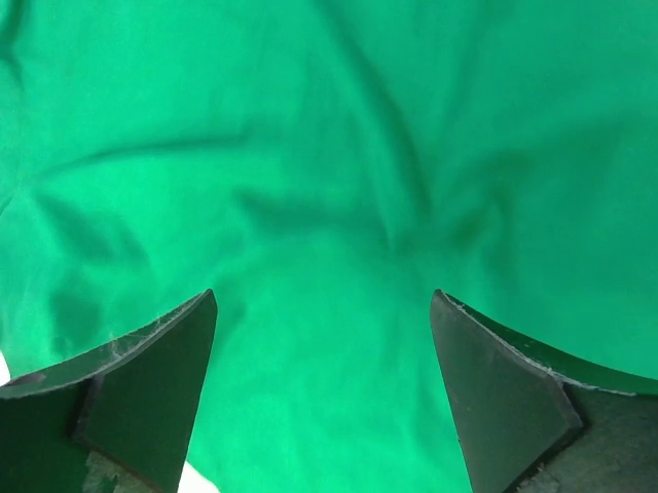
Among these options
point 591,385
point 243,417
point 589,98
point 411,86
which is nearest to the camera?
point 591,385

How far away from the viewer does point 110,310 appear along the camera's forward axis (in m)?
0.304

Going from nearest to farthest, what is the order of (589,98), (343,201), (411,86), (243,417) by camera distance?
(589,98)
(411,86)
(343,201)
(243,417)

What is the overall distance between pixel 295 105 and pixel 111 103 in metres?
0.140

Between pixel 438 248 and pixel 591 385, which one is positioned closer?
pixel 591 385

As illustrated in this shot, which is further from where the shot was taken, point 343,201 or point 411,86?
point 343,201

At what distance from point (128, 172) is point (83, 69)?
0.252 ft

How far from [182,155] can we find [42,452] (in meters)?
0.215

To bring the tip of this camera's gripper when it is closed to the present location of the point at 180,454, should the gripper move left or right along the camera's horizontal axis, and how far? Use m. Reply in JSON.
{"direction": "left", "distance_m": 0.040}

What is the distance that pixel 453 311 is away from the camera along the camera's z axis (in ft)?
0.405

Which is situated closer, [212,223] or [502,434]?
[502,434]

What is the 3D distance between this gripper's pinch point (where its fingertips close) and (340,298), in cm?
7.4

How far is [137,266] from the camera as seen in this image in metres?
0.284

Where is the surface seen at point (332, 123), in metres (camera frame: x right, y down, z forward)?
(0.003, -0.063, 0.206)

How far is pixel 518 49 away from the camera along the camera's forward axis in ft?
0.542

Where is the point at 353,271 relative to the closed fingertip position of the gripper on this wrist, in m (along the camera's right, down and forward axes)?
(0.016, -0.008, 0.067)

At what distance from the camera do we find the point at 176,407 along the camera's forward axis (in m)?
0.110

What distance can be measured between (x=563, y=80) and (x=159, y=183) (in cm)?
23.0

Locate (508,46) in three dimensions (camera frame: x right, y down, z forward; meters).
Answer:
(0.076, -0.084, 0.166)

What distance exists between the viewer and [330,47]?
0.199 m

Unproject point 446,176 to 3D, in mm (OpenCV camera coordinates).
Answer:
(56, -33, 187)

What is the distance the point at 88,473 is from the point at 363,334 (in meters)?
0.161

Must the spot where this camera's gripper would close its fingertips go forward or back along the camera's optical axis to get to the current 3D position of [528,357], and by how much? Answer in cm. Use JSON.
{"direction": "back", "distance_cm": 6.4}

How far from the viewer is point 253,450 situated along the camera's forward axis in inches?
10.58

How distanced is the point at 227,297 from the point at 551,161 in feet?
0.632

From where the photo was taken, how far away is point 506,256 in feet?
0.597

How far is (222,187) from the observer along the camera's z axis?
0.242 m
